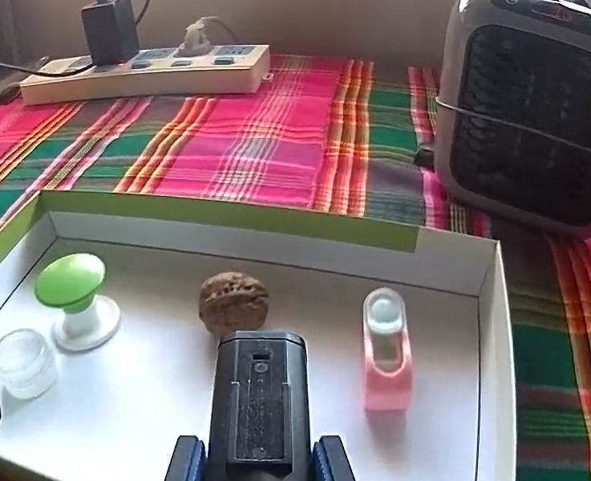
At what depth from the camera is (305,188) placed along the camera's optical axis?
12.03 inches

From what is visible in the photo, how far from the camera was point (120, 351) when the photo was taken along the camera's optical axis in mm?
204

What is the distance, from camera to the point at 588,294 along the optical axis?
0.769 ft

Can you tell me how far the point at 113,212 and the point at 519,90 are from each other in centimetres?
22.2

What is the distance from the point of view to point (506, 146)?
0.251 metres

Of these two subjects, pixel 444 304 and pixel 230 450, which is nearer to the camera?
pixel 230 450

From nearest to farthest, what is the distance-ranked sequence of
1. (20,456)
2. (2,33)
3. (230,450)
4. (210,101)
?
(230,450)
(20,456)
(210,101)
(2,33)

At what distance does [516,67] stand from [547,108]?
1.02 inches

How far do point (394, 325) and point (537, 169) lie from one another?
135 millimetres

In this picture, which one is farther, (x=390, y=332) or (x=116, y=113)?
(x=116, y=113)

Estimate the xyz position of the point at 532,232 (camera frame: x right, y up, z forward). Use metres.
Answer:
(0.142, 0.010, 0.273)

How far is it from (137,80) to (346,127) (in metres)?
0.202

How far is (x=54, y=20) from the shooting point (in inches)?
22.47

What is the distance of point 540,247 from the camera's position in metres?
0.264

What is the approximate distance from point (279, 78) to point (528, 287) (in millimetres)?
313

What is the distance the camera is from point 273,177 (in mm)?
313

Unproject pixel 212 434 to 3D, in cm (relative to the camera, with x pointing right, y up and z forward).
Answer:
(-1.9, -4.5, 10.8)

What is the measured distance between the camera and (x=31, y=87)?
448 millimetres

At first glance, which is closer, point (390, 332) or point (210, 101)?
point (390, 332)

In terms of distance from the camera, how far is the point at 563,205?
25.0 centimetres

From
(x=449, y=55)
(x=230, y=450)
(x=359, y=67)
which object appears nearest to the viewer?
(x=230, y=450)

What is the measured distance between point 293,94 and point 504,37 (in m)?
0.233

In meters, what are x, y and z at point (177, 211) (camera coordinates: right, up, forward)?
(-0.057, 0.015, 0.239)
